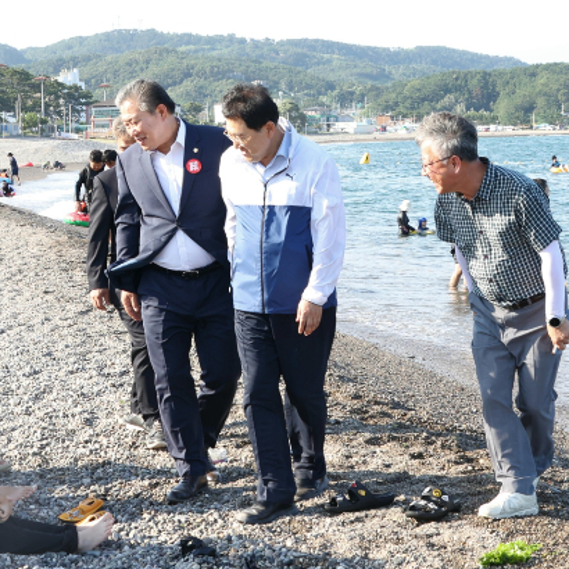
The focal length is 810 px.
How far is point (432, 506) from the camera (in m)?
3.703
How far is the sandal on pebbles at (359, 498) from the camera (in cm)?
384.6
